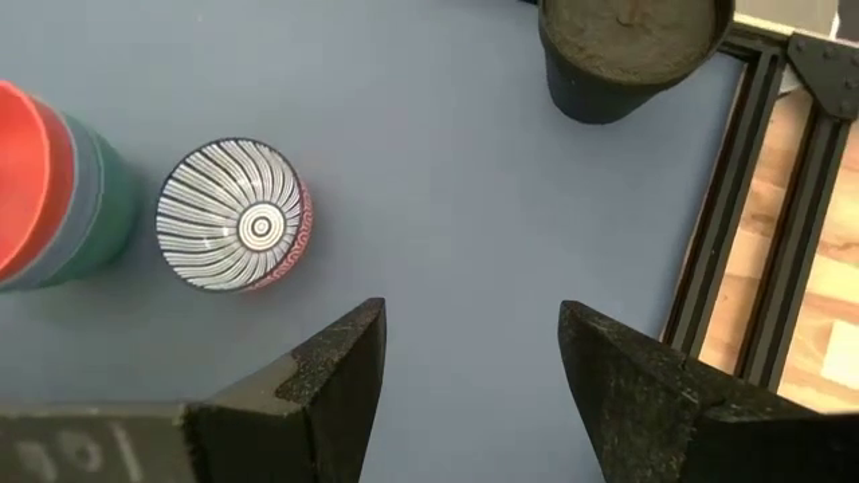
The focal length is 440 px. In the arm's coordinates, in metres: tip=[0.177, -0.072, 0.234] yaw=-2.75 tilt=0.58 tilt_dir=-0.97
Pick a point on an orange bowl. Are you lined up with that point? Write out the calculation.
Orange bowl: pixel (36, 158)
Where the gripper would land: (488, 330)
Offset right in the picture ≈ -0.309 m
Offset up in the picture ≈ 0.114 m
Picture right, in the arm's axes = (cos(yaw), sin(yaw)) = (cos(-2.75), sin(-2.75)) = (-0.924, -0.382)
Picture up, in the arm's axes = (-sin(yaw), cos(yaw)) = (0.382, -0.924)
Move = offset right × picture right + offset up × picture up = -0.309 × (-0.924, -0.382) + 0.114 × (0.382, -0.924) = (0.329, 0.013) m
Goal = tip + move = (0.177, -0.072) + (0.329, 0.013) = (0.506, -0.059) m
Length of the move = √(0.329² + 0.013²) = 0.329 m
Lined up (within 0.02 m)? 0.329 ≥ 0.02, so no
